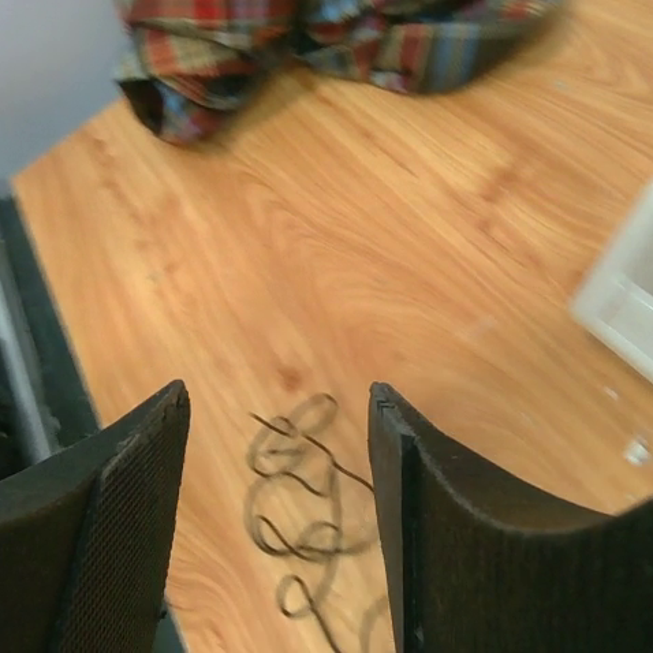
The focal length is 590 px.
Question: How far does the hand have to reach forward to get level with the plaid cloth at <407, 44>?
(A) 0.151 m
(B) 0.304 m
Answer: B

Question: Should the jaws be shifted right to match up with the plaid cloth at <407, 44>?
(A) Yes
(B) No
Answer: A

